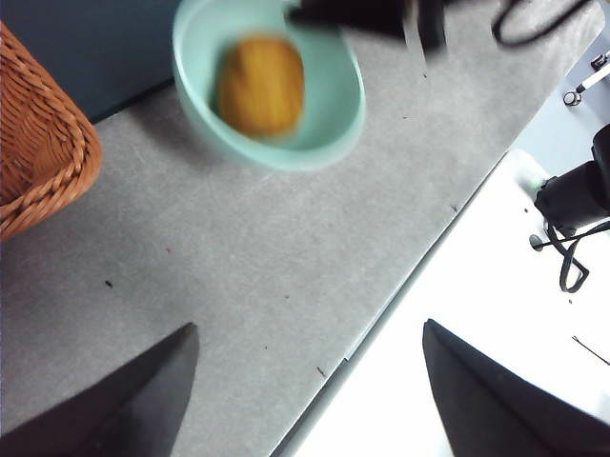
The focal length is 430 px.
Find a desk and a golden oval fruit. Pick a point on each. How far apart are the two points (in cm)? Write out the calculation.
Desk: at (238, 266), depth ≈ 31.9 cm
Golden oval fruit: at (260, 84), depth ≈ 29.7 cm
Offset in the image plane ≈ 12.8 cm
Depth offset = 31.9 - 29.7 = 2.2 cm
Straight-line distance = sqrt(offset in the image plane^2 + depth offset^2) = sqrt(12.8^2 + 2.2^2) = 13.0 cm
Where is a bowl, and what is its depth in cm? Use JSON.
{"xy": [334, 133], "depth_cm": 31.7}
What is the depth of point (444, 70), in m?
0.506
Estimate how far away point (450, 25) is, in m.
0.543
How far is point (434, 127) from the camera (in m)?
0.465
